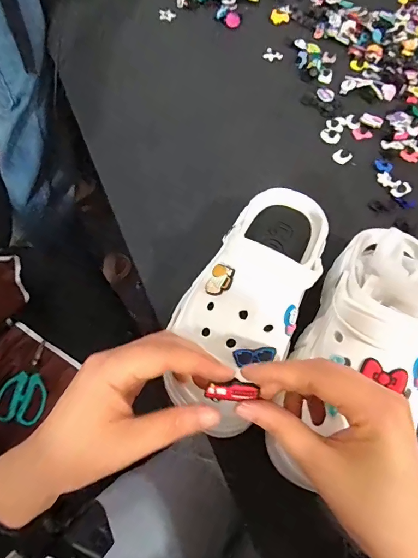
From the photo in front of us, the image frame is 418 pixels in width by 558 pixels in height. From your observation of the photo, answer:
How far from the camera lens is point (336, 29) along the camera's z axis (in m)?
0.646

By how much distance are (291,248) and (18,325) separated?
0.556 meters

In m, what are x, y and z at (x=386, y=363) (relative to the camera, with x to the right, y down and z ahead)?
(0.133, 0.063, 0.280)

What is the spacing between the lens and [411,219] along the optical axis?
46.9cm

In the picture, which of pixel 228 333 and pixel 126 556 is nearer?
pixel 228 333

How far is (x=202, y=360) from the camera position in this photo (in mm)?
229

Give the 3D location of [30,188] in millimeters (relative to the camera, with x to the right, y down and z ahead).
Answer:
(-413, -210, 864)

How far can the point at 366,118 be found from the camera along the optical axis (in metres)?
0.543

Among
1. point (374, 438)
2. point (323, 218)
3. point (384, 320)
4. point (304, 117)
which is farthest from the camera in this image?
point (304, 117)

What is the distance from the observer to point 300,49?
607 millimetres

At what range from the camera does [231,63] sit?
603 mm

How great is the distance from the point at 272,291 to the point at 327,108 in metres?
0.385

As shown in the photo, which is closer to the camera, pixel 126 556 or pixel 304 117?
pixel 126 556

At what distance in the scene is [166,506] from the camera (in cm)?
51.9

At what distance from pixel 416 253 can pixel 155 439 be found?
30.9 centimetres

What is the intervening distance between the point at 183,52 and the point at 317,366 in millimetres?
586

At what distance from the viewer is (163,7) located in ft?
2.157

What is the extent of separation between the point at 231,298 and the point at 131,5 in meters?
0.627

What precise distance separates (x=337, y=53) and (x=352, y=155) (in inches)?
8.94

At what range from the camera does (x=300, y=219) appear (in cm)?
39.3

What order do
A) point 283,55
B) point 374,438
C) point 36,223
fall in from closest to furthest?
point 374,438
point 283,55
point 36,223

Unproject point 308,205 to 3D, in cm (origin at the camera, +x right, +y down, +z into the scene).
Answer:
(10.6, -7.8, 39.7)

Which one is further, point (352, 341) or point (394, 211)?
point (394, 211)
